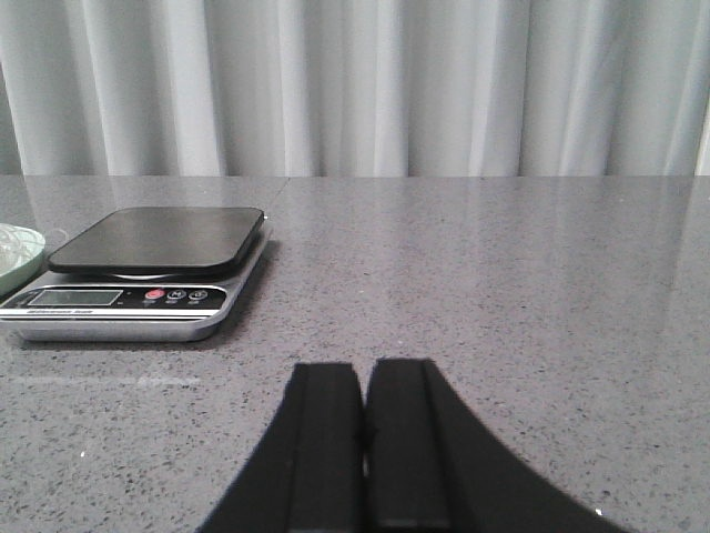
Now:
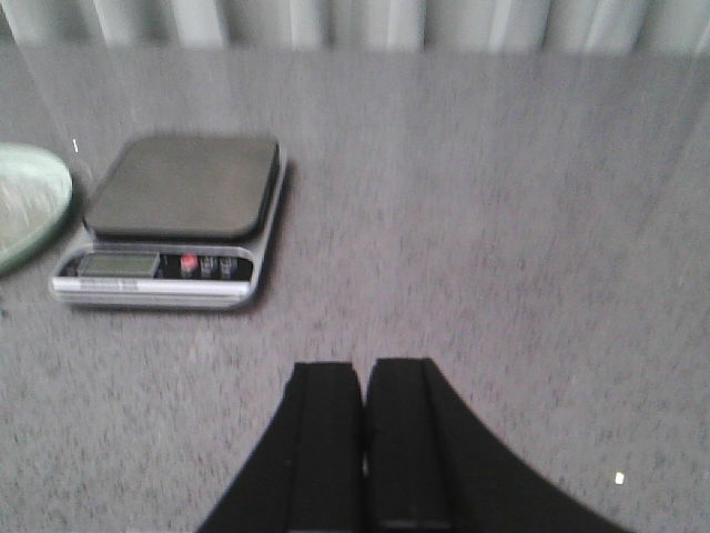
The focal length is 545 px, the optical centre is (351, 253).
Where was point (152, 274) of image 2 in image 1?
[111, 305]
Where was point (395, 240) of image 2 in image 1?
[383, 291]
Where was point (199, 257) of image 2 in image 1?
[166, 291]
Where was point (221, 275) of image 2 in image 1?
[188, 304]
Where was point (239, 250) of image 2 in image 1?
[211, 286]
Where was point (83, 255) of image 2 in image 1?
[40, 292]
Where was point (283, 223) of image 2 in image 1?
[263, 280]
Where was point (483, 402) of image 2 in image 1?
[492, 418]
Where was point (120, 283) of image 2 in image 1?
[73, 311]
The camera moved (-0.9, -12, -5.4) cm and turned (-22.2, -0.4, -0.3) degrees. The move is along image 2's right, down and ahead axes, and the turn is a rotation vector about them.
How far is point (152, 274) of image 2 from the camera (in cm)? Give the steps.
Match in image 1: (111, 305)
Lens distortion: small
Without the rotation = (111, 305) rotated by (22.2, 0.4, 0.3) degrees = (106, 88)
Parallax in y = 88 - 274 = -186 px
Pixels from centre = 88 - 253 = -165 px
Depth = (focal length * move down - pixels from centre * move ahead) / parallax = (545 * (-12) - (-165) * (-5.4)) / (-186) = (-6540 - 891) / (-186) = -7431 / (-186) = 40.0 cm
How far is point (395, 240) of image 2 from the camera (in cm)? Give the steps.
Match in image 1: (383, 291)
Lens distortion: small
Without the rotation = (383, 291) rotated by (22.2, 0.4, 0.3) degrees = (389, 74)
Parallax in y = 74 - 240 = -166 px
Pixels from centre = 74 - 253 = -179 px
Depth = (focal length * move down - pixels from centre * move ahead) / parallax = (545 * (-12) - (-179) * (-5.4)) / (-166) = (-6540 - 966.6) / (-166) = -7506.6 / (-166) = 45.2 cm
